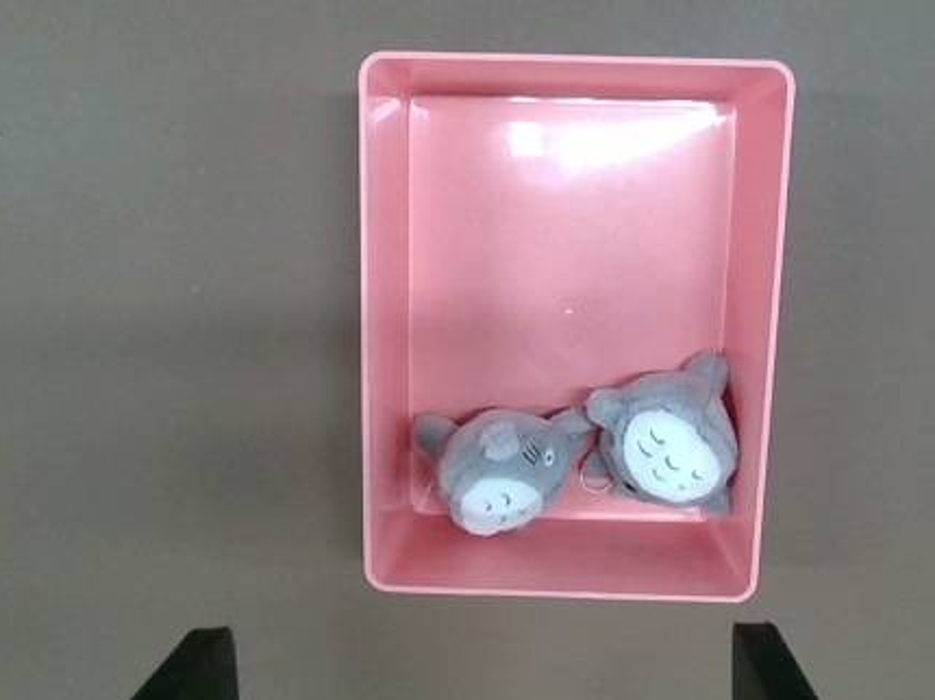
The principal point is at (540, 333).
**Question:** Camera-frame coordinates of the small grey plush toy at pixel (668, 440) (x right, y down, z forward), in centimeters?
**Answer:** (8.1, 6.6, 52.7)

